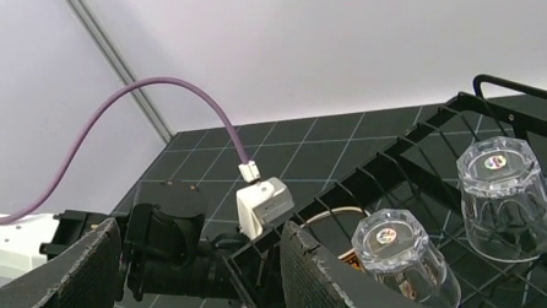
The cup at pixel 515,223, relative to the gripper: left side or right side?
Right.
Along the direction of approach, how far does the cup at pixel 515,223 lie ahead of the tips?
Approx. 0.102m.
